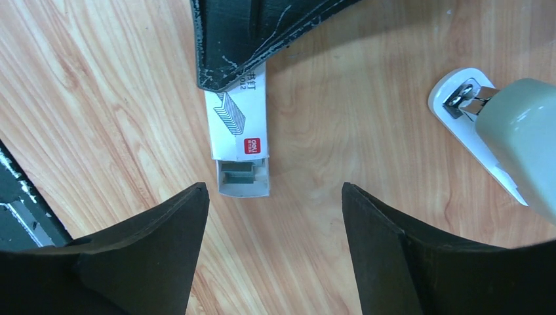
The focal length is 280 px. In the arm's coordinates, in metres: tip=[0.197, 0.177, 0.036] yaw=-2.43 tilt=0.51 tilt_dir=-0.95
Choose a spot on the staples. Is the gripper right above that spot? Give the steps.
Staples: pixel (237, 172)
Going straight down, the gripper lands at: (263, 179)
Gap right in the image ≈ -0.014 m
Gap up in the image ≈ 0.005 m
Image right, in the arm's axes = (cos(yaw), sin(yaw)) = (cos(-2.43), sin(-2.43)) = (-0.757, -0.653)
Image up, in the arm's axes = (-sin(yaw), cos(yaw)) = (0.653, -0.757)
Move = gap right × image right + gap up × image up = -0.014 × (-0.757, -0.653) + 0.005 × (0.653, -0.757) = (0.014, 0.005) m
Goal = tip + move = (0.197, 0.177) + (0.014, 0.005) = (0.211, 0.182) m
Distance to move = √(0.014² + 0.005²) = 0.015 m
Lined up (within 0.02 m)? 0.015 < 0.02, so yes
